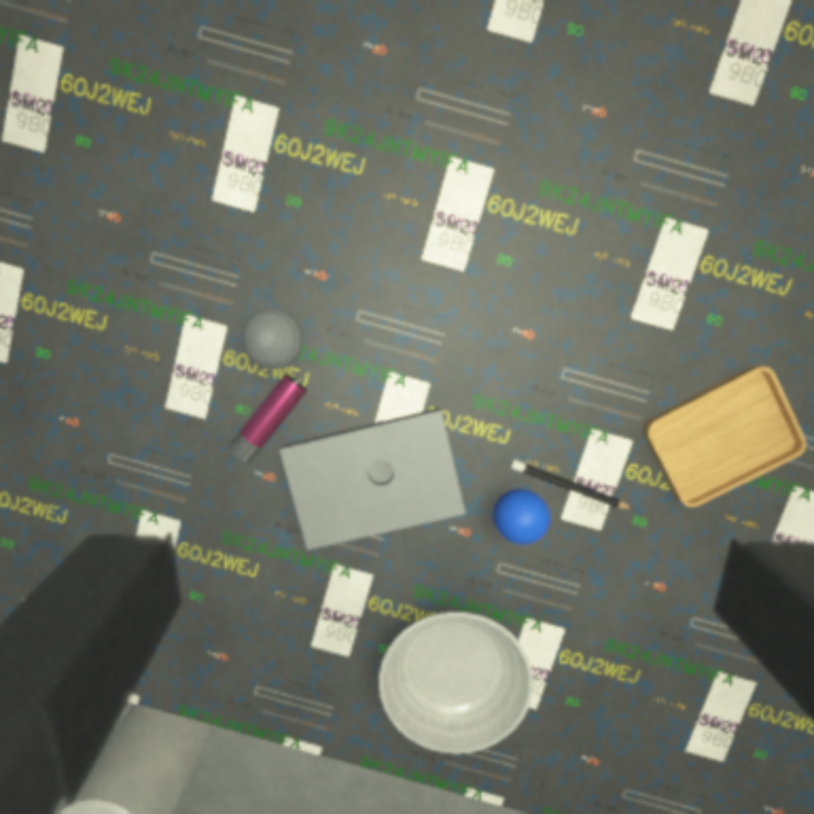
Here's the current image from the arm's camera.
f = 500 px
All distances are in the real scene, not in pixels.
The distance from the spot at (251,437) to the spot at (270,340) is 8 cm.
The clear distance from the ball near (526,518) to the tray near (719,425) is 9 cm.
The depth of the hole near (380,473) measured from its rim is 1 cm.
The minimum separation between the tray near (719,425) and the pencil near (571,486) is 3 cm.
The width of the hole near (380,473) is 2 cm.
